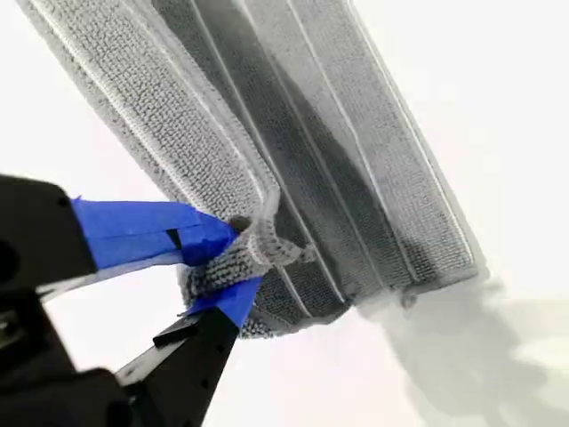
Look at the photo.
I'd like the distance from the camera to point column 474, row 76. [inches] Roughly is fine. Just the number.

6

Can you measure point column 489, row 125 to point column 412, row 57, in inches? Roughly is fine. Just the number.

2

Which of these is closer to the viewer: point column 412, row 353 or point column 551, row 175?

point column 551, row 175

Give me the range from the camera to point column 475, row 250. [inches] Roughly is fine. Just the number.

7

